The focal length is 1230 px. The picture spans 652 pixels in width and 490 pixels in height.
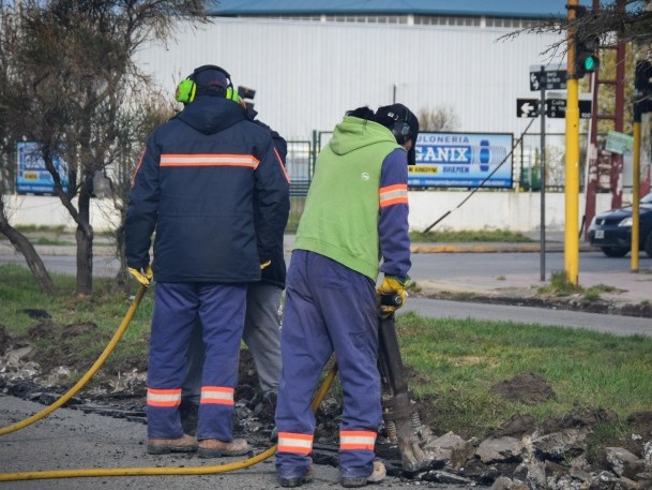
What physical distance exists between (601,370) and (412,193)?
24.0 metres

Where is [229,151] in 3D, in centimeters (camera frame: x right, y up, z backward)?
(-53, 52, -684)

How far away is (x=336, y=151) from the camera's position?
625 cm

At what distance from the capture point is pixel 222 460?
670 cm

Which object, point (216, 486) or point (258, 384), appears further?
point (258, 384)

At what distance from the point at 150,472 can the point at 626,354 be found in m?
4.58

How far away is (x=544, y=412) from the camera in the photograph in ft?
23.0

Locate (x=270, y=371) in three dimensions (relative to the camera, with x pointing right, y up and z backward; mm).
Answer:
(-339, -770, -7525)

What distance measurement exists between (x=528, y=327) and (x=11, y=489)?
6.35 meters

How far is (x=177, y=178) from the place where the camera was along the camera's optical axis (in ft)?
22.4

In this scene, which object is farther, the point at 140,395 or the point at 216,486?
the point at 140,395

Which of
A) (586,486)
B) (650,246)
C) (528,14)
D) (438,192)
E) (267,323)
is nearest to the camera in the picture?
(586,486)

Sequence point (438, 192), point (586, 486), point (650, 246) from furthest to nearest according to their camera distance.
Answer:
point (438, 192), point (650, 246), point (586, 486)

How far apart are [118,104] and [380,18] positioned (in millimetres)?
45898

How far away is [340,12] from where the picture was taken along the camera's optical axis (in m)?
57.9

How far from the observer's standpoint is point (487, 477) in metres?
6.11

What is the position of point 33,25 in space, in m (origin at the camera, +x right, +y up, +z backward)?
(-3.06, 2.30, -12.97)

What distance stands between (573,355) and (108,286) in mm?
6516

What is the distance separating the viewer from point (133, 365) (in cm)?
921

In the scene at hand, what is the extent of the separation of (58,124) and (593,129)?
17.7 metres

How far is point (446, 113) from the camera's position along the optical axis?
49.5m

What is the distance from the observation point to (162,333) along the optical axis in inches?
270

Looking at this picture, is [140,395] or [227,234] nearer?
[227,234]
